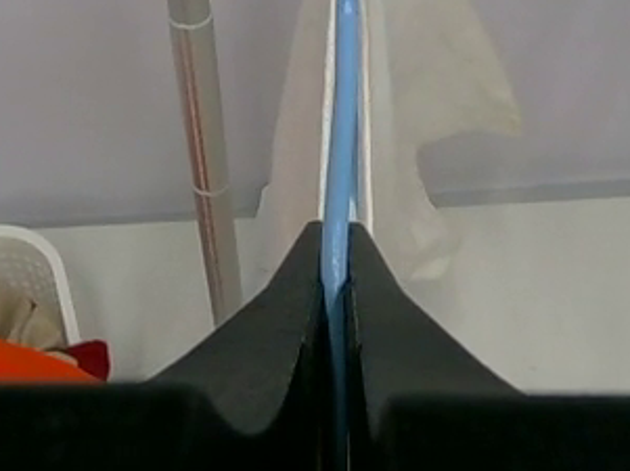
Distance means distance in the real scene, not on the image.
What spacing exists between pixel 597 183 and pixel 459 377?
755 millimetres

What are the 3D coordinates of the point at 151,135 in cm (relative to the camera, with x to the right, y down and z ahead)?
(-14.3, -8.9, 72.2)

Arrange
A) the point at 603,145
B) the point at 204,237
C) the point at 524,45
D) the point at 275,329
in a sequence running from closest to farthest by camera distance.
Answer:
the point at 275,329, the point at 204,237, the point at 524,45, the point at 603,145

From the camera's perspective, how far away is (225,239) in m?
0.528

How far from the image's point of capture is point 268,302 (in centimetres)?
11.0

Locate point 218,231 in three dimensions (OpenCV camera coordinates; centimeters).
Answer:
(-6.0, -0.4, 51.7)

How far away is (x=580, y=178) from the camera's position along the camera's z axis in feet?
2.603

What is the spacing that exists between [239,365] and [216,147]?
14.78 inches

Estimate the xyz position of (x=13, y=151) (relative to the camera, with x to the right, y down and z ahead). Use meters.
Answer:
(-0.267, -0.075, 0.732)

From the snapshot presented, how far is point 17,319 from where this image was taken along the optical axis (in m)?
0.620

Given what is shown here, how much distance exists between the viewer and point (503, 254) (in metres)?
0.748

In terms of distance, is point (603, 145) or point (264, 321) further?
point (603, 145)

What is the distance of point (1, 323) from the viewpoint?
0.611 metres

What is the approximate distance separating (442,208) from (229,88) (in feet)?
0.791

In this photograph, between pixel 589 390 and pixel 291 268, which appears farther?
pixel 589 390

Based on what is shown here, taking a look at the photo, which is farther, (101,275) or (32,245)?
(101,275)

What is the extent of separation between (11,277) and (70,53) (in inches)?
7.64

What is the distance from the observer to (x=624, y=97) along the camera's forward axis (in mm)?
709

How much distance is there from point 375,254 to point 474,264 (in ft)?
2.056

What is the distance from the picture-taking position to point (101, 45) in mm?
638

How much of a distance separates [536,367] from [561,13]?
11.36 inches

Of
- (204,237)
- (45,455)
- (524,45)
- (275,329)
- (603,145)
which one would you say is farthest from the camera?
(603,145)

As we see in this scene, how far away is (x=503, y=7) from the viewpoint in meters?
0.622
